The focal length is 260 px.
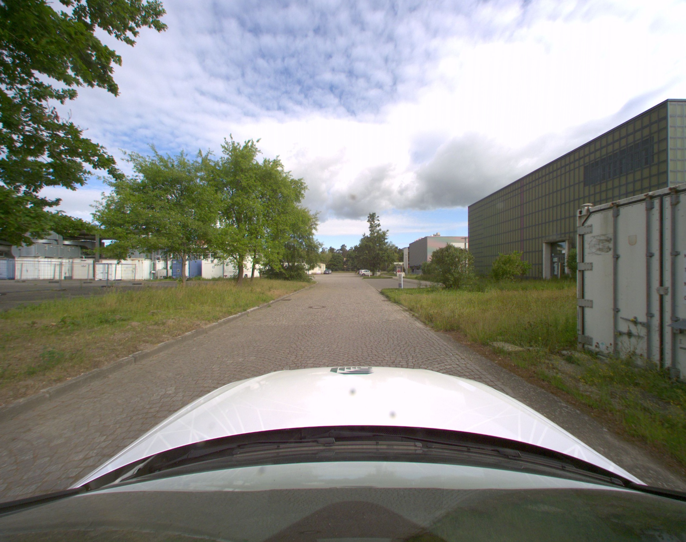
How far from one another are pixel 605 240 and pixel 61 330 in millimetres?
10347

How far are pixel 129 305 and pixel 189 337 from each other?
4050 millimetres

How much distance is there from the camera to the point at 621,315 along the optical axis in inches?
154

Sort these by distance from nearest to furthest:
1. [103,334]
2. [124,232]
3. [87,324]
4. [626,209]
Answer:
[626,209], [103,334], [87,324], [124,232]

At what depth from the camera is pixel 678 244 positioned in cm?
322

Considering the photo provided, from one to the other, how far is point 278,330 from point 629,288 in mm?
6798

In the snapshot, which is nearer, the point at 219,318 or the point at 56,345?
the point at 56,345

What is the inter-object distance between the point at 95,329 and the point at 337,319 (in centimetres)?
574

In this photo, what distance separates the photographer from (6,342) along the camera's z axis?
4655mm

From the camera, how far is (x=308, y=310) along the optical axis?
10410 millimetres

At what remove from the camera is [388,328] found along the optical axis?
6679 mm

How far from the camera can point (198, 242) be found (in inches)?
590

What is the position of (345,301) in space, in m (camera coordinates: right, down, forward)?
(-0.11, 1.62, 13.28)

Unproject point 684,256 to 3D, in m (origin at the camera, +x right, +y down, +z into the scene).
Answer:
(4.15, -0.16, 3.16)

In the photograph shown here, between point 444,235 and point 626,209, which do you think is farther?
point 444,235

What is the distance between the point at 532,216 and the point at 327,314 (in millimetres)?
24079

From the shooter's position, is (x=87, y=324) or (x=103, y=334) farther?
(x=87, y=324)

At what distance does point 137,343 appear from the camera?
4.96m

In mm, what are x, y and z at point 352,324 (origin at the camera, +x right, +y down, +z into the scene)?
(148, 1543, 7270)

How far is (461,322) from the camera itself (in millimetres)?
6018

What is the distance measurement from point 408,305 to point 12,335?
32.8 feet

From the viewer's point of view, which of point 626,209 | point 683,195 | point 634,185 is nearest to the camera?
point 683,195

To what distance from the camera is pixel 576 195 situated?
19.2 meters
